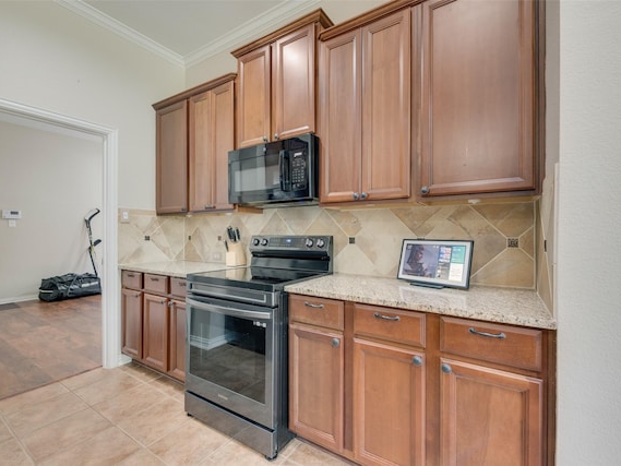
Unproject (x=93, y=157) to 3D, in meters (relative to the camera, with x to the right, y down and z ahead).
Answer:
(-4.19, -1.46, 5.88)

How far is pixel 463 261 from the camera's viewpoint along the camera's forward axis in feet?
4.91

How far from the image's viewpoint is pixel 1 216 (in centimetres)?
485

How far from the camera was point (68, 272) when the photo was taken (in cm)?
564

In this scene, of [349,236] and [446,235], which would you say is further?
[349,236]

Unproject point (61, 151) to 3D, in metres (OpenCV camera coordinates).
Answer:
(-4.49, -1.48, 5.51)

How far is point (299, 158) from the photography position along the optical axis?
73.5 inches

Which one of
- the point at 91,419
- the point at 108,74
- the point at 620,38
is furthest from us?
the point at 108,74

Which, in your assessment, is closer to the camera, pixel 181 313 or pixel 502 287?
pixel 502 287

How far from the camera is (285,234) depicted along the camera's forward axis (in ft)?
7.92

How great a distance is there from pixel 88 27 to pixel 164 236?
189 centimetres

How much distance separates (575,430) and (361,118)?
160cm

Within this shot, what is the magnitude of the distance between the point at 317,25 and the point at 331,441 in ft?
7.89

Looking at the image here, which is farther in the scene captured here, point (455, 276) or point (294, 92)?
point (294, 92)

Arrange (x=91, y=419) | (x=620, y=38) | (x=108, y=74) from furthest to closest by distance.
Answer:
1. (x=108, y=74)
2. (x=91, y=419)
3. (x=620, y=38)

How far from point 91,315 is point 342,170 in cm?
433

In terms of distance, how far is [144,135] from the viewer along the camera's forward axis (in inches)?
116

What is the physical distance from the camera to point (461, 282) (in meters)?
1.47

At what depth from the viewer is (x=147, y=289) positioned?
2452 mm

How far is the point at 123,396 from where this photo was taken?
2.18m

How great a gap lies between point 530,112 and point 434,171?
1.47 ft

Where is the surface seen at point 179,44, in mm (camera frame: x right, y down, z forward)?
(-1298, -1883, 2992)

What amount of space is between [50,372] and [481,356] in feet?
10.6
